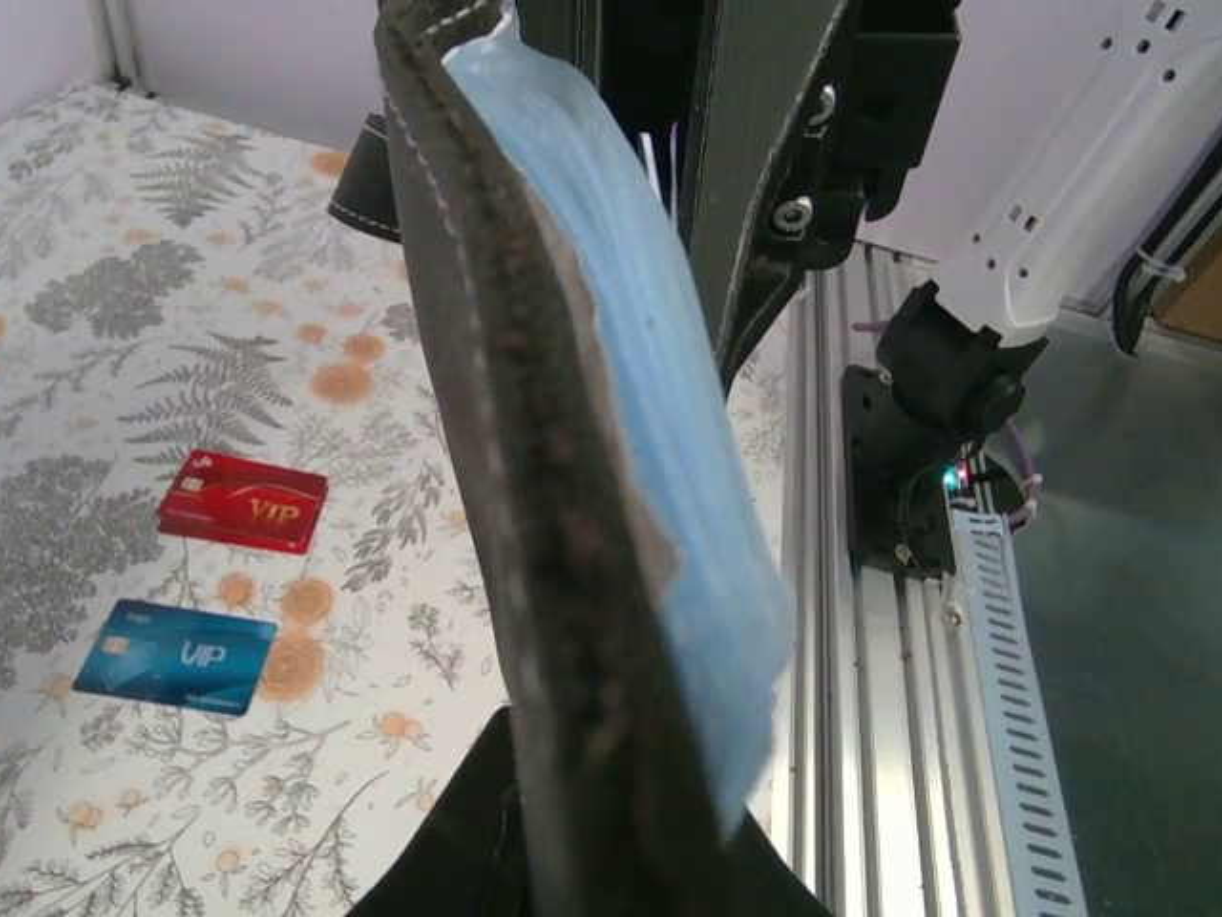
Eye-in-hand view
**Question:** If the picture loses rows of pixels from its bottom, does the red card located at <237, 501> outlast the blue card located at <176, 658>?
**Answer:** Yes

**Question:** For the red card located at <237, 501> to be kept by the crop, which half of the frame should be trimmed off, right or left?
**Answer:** Right

